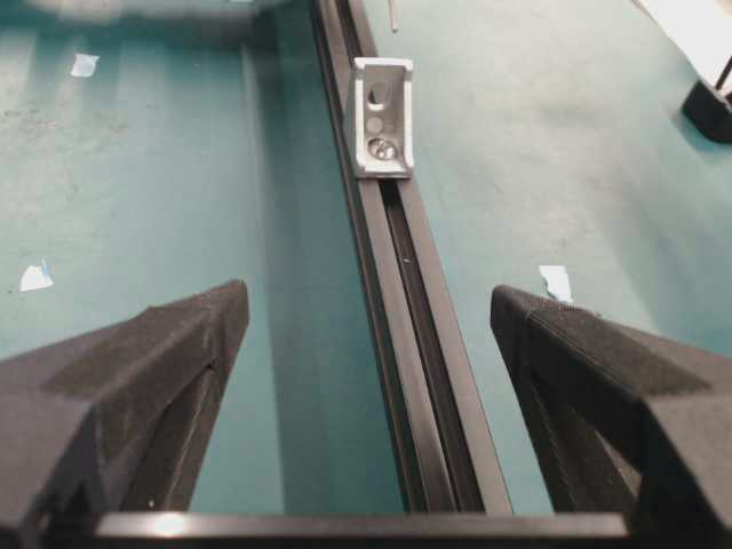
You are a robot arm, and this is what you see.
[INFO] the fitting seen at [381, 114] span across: 2.0 centimeters
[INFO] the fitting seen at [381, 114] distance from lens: 24.6 centimeters
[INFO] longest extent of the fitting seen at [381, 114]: 3.8 centimeters
